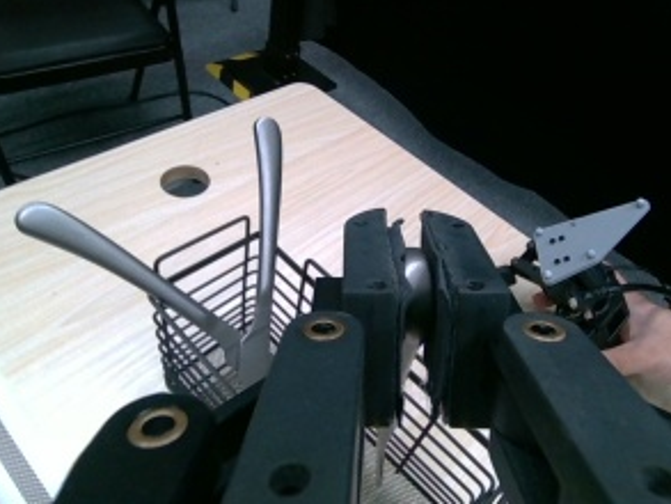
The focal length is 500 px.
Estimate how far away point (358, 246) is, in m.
0.094
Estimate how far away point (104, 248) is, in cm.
25.0
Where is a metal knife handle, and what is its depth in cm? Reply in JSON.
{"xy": [44, 223], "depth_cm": 23.4}
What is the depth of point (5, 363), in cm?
35.8
